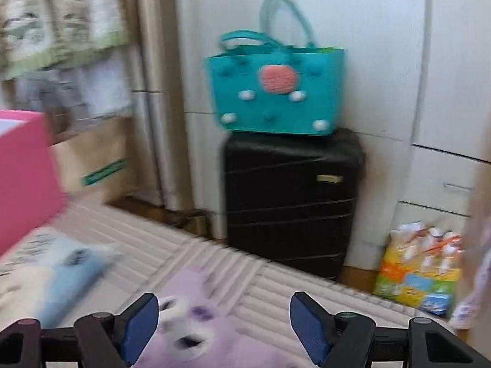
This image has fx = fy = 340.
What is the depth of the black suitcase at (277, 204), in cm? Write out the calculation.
Real size ~ 33.4 cm
Opposite edges: (225, 204), (355, 204)
Apparent size = 355 - 225 = 130 px
Distance = focal length * real size / apparent size = 340 * 33.4 / 130 = 87.4 cm
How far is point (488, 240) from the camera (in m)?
0.735
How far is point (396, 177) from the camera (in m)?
0.899
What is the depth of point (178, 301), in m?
0.200
